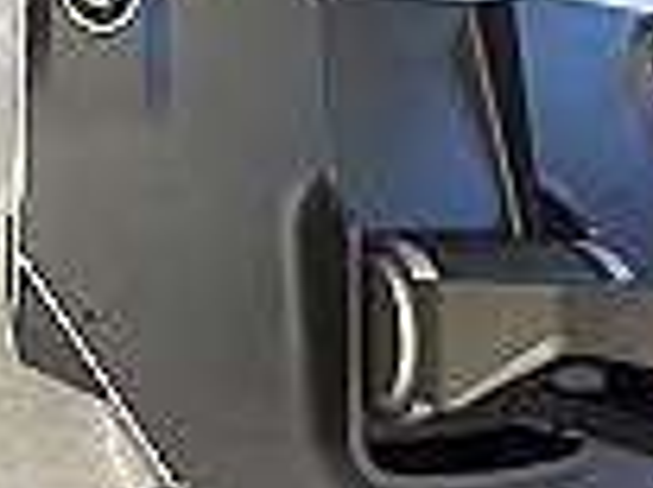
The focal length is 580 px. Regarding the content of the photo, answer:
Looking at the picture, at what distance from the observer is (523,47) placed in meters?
0.542

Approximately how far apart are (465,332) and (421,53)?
1.037ft

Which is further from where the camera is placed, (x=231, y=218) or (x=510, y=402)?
(x=231, y=218)

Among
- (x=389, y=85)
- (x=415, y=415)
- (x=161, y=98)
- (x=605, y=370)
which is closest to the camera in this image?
(x=605, y=370)

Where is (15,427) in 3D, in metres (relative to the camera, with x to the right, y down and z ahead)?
(-0.365, 0.217, 0.639)

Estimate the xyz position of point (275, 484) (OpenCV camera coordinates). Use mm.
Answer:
(-35, 165, 389)

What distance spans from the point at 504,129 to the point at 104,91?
35.2cm

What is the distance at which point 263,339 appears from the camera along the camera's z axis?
400 mm

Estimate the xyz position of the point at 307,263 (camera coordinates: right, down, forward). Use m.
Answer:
(-0.014, 0.014, 0.413)

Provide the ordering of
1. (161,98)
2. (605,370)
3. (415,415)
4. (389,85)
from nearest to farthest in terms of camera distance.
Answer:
(605,370) → (415,415) → (161,98) → (389,85)

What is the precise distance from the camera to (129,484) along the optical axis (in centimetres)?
66.6

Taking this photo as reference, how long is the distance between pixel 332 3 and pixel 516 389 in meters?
0.371

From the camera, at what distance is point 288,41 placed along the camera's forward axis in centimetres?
45.2

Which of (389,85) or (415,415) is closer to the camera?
(415,415)

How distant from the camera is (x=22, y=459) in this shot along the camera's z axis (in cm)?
64.0

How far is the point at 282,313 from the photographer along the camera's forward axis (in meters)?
0.407

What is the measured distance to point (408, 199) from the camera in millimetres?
507

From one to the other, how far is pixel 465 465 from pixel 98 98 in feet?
1.229

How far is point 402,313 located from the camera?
1.193 ft

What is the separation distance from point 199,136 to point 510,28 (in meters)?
0.314

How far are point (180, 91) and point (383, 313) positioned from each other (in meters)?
0.217

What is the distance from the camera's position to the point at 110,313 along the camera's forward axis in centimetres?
37.5
